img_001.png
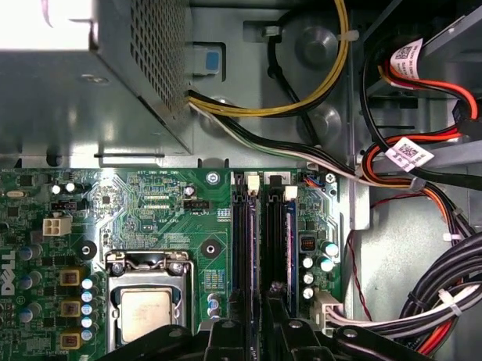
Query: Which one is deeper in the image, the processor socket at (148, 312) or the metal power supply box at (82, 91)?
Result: The processor socket.
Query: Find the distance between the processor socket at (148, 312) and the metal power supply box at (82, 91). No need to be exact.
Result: 15 centimeters.
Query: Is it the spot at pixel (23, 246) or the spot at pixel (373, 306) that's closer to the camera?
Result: The spot at pixel (23, 246).
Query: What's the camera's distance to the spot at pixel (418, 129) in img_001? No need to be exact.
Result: 20 centimeters.
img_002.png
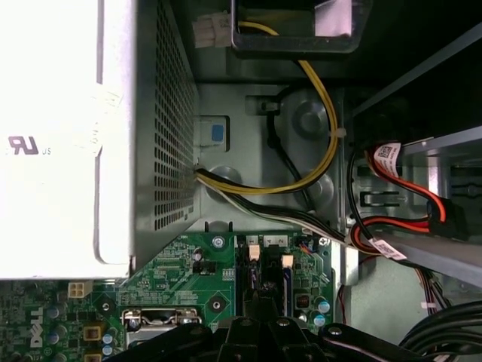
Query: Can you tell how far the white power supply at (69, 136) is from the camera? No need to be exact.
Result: 6 centimeters.
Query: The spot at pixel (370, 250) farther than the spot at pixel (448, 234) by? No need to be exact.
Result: 6 centimeters.
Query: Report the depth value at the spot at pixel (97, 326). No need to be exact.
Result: 19 centimeters.
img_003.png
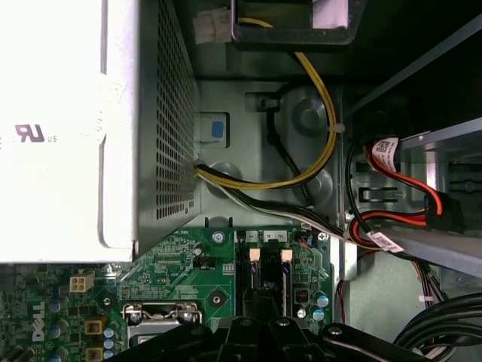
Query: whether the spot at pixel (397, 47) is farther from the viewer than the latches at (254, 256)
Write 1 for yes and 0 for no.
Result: 0
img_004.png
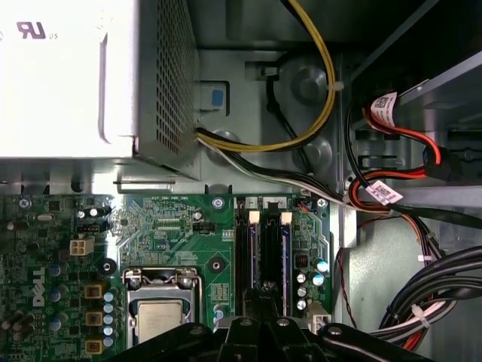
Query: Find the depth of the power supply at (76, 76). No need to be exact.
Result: 7 centimeters.
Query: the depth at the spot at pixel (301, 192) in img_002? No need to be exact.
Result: 22 centimeters.
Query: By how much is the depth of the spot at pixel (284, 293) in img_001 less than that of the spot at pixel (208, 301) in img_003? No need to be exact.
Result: 3 centimeters.
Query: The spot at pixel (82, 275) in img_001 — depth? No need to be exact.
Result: 18 centimeters.
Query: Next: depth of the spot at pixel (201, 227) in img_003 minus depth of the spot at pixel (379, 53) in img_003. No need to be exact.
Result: 4 centimeters.
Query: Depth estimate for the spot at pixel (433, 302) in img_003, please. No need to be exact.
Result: 17 centimeters.
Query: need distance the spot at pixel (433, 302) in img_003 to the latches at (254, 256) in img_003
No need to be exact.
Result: 11 centimeters.
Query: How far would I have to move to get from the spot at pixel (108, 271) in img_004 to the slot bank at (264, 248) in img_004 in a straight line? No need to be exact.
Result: 11 centimeters.
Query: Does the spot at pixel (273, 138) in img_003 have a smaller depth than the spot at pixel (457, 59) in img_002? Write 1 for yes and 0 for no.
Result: 0
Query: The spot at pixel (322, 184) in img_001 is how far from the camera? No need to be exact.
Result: 19 centimeters.
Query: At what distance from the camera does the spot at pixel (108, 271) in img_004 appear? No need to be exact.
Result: 20 centimeters.
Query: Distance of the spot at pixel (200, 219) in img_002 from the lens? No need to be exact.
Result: 22 centimeters.
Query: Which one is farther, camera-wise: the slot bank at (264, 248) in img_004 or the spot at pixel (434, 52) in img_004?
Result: The slot bank at (264, 248) in img_004.
